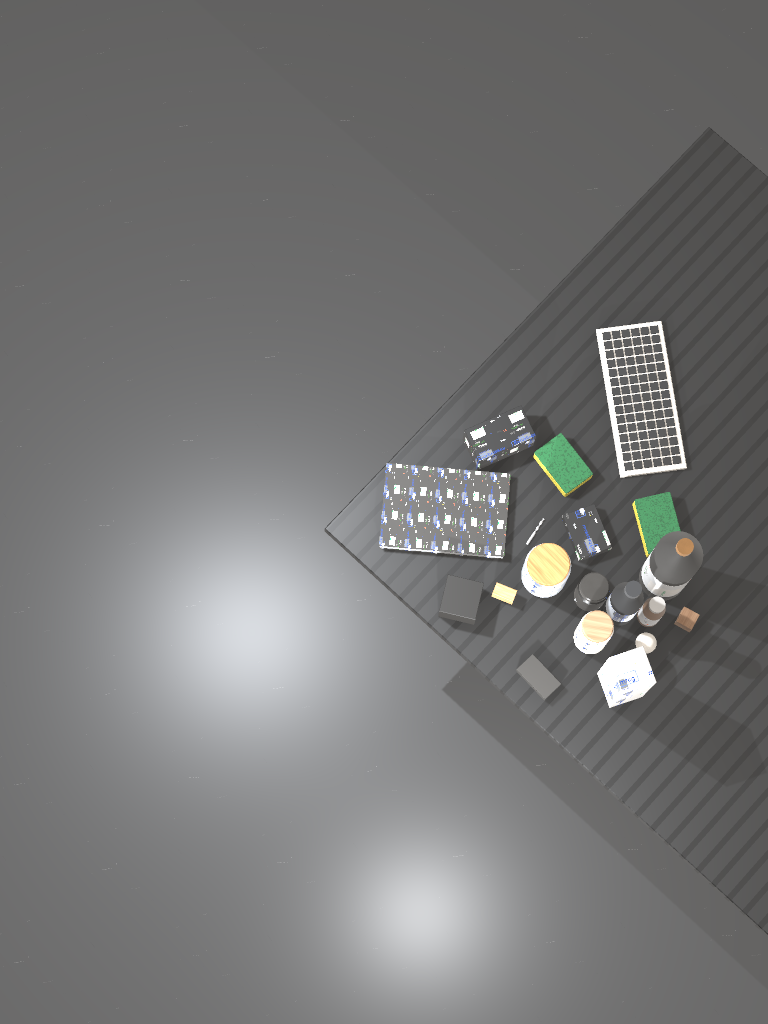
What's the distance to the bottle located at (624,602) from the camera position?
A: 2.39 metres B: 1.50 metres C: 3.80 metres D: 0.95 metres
C

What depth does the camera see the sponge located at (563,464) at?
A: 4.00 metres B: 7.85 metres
A

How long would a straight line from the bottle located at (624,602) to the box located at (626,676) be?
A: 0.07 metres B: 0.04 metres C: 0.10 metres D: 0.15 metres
D

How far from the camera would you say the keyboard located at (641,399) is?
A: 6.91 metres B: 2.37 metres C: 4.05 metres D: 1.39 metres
C

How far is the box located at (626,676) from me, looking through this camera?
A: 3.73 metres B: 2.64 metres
A

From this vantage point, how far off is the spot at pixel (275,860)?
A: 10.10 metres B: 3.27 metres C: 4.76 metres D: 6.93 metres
C

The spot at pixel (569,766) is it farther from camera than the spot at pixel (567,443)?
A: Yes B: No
A

